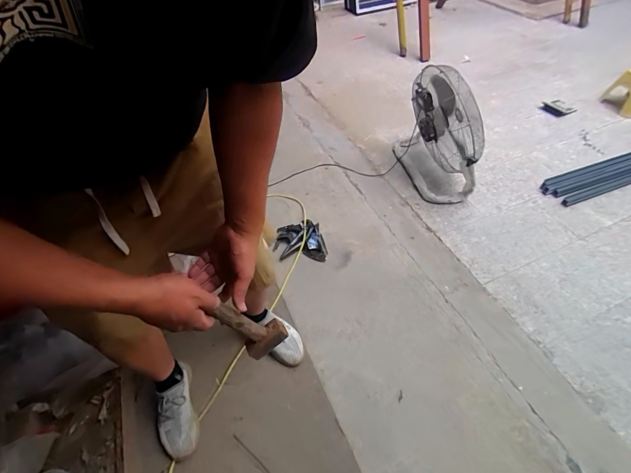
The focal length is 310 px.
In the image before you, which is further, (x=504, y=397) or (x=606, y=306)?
(x=606, y=306)

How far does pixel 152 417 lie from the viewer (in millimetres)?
988

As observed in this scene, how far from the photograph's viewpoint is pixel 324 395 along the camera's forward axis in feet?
3.346

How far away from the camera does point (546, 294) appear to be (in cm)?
128.8

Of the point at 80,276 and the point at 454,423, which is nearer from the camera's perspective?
the point at 80,276

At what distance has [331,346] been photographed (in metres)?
1.139

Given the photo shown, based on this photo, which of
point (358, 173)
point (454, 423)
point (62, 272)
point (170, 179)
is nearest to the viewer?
point (62, 272)

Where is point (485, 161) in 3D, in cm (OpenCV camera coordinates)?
(99.0, -43.8, 181.1)

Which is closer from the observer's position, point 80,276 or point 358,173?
point 80,276

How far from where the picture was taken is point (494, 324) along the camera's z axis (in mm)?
1236

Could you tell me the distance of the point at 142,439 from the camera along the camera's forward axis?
95.2 cm

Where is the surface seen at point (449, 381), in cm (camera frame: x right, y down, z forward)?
(45.9, 49.7, 106.9)

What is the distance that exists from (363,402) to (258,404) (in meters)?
0.342

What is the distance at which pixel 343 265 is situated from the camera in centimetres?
134.9

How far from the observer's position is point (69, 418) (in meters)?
0.955

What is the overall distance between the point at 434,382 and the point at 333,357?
35.2cm

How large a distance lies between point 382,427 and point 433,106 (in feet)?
4.499

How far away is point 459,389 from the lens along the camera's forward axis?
105.2 cm

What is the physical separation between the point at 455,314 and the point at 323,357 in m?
0.532

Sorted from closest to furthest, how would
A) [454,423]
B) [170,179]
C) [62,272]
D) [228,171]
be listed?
[62,272], [228,171], [170,179], [454,423]

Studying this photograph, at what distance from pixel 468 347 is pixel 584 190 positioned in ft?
3.666

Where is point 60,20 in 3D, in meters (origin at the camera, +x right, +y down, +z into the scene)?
(-0.188, -0.160, 0.231)

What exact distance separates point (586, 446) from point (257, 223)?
130.0 centimetres
